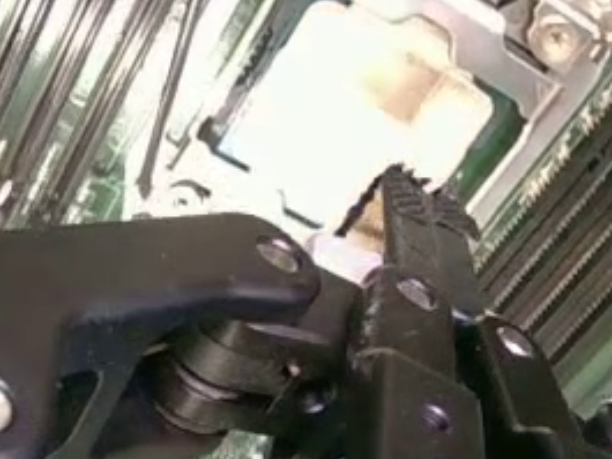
- Tell me the distance between pixel (x=287, y=335) and pixel (x=340, y=8). Measure in cm.
- Approximately 8.8 cm.
- How far is pixel (x=287, y=335) from me, looking through this camera in cm?
- Approximately 10.7 cm.
- How far off is pixel (x=181, y=74) from whoever took this picture in cm?
- Approximately 18.8 cm.
- What is the direct line distance between pixel (x=165, y=224) and pixel (x=433, y=169) in cm?
- Approximately 9.5 cm.
- Estimate the camera's range to pixel (x=340, y=8). Measure in cm.
- Approximately 17.6 cm.
- Looking at this photo, what's the depth of pixel (x=476, y=35) in cm?
- Approximately 17.8 cm.
- Which object, pixel (x=433, y=169) or pixel (x=165, y=224), has more distance to the camera?
- Pixel (x=433, y=169).
- How far does pixel (x=336, y=213) lie from the point of view of this shot in cm?
- Approximately 19.8 cm.
